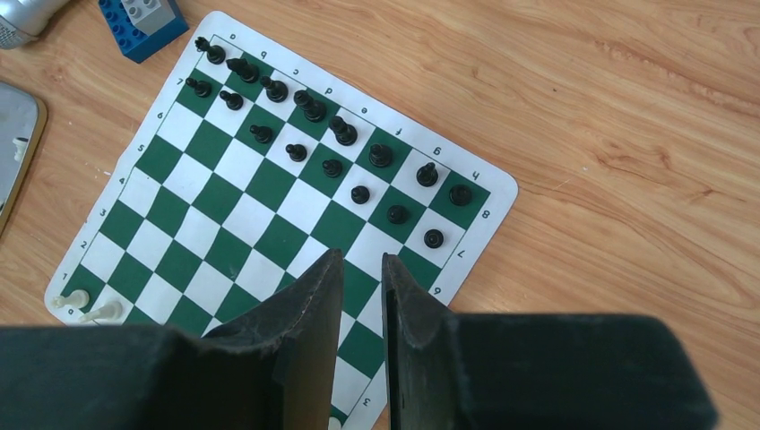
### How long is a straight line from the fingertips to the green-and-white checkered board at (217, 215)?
24.7 cm

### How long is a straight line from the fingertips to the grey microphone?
44.9 cm

